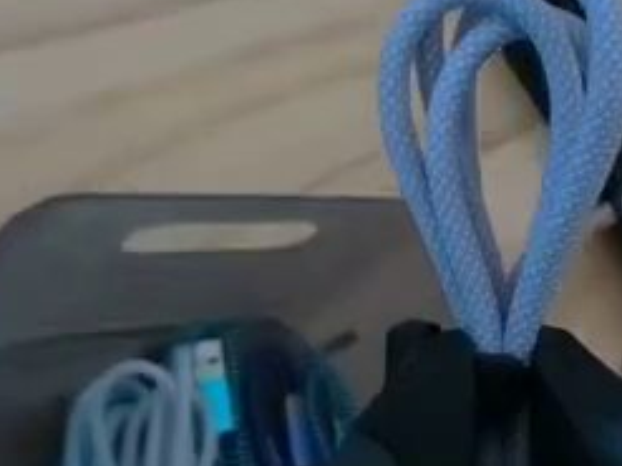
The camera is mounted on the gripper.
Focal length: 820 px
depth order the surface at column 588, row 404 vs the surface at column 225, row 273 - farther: The surface at column 225, row 273.
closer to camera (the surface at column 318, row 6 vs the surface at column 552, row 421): The surface at column 552, row 421.
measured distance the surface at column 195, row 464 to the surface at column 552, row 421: 6.6 in.
